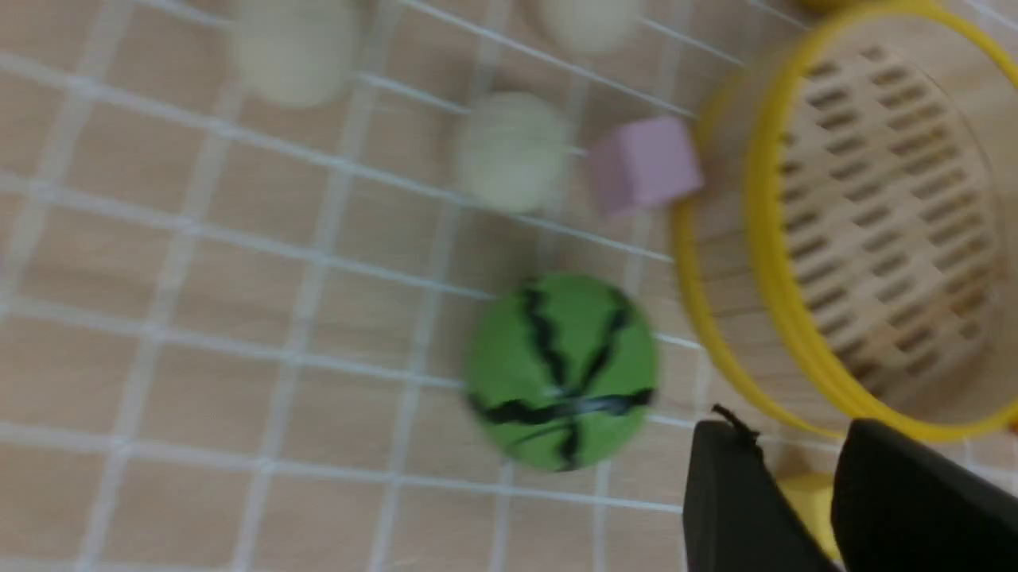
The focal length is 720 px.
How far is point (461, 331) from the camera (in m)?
0.30
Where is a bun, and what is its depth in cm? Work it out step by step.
Position in the image: (293, 48)
Edges: (231, 54), (355, 54)
Apparent size = 355 - 231 = 124 px
Actual size ≈ 4.7 cm
Depth = focal length × actual size / apparent size = 720 × 4.7 / 124 = 27.3 cm
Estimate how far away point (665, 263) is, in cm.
35.1
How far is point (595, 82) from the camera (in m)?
0.35
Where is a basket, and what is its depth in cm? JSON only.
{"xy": [764, 262], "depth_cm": 29.8}
